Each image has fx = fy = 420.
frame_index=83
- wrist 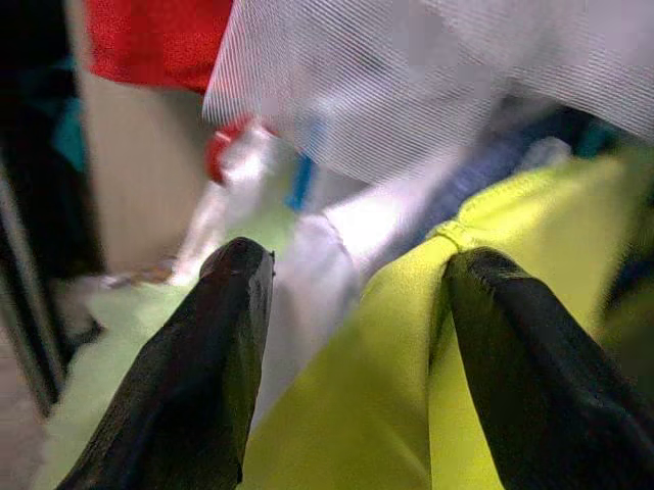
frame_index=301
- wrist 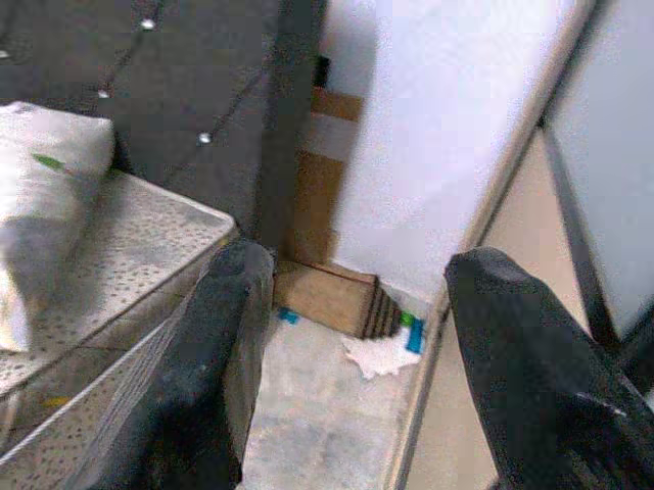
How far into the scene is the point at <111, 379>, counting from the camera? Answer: 0.597 meters
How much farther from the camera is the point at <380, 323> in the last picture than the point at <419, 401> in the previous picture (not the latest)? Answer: 1.062 meters
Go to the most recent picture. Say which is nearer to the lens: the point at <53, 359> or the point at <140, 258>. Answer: The point at <53, 359>
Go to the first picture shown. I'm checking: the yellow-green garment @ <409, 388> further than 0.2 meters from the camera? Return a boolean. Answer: False
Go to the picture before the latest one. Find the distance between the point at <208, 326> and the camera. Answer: 0.065 meters
